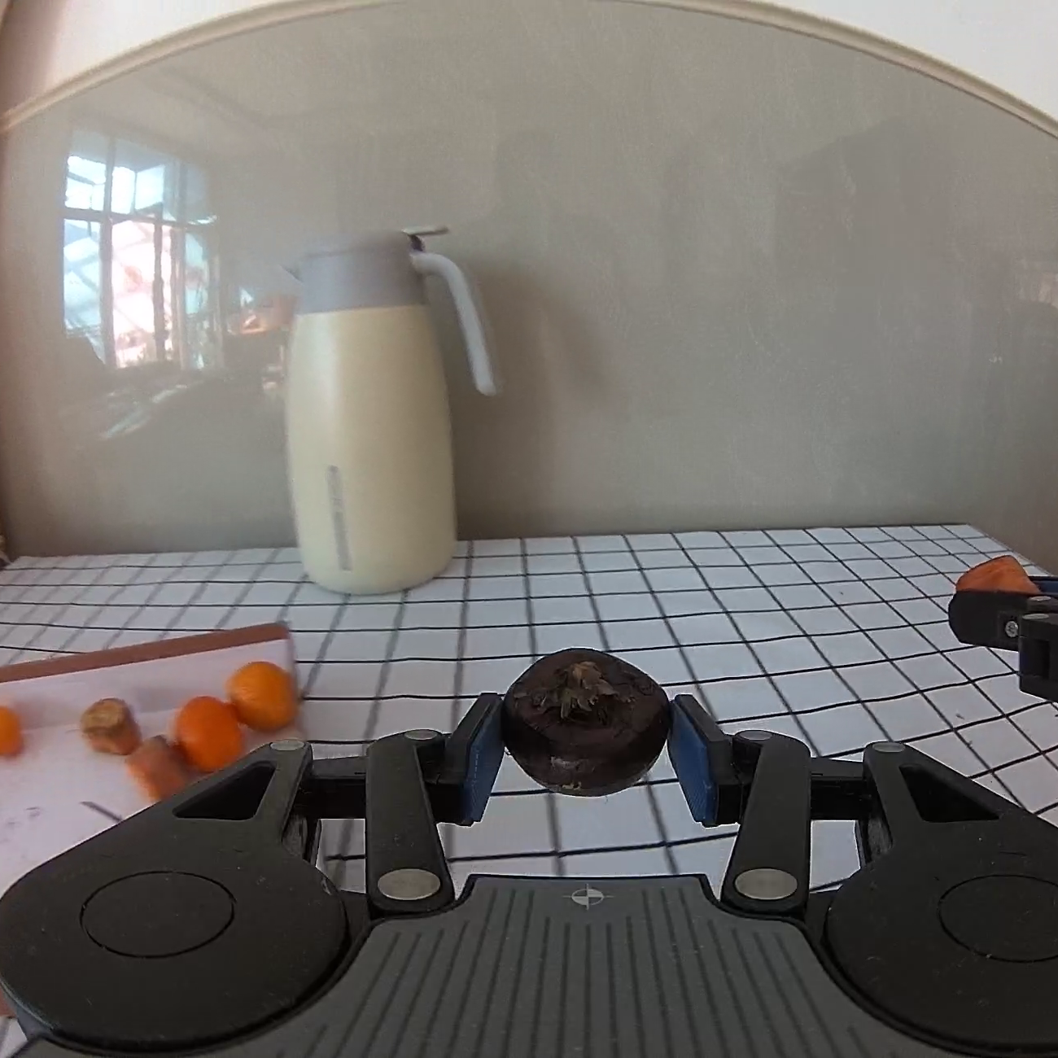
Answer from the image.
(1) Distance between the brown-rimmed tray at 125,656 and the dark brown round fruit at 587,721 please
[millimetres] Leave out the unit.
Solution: 305
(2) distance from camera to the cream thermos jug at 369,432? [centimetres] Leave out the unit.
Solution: 40.7
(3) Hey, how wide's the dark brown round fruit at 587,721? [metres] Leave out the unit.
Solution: 0.038
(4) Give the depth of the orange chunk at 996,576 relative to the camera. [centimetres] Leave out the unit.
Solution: 17.7
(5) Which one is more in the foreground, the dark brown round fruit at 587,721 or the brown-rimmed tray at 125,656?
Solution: dark brown round fruit
